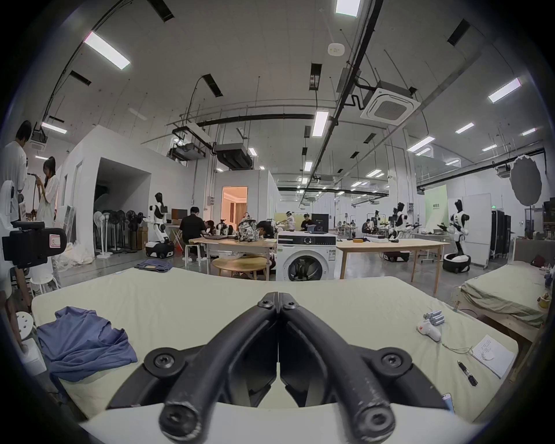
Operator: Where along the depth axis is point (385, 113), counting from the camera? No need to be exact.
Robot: about 2.4 meters
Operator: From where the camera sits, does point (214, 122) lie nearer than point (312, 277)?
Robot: nope
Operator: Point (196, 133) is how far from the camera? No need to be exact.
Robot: about 3.9 meters
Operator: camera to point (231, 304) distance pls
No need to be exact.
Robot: about 0.7 meters
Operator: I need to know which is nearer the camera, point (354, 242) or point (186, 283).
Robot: point (186, 283)
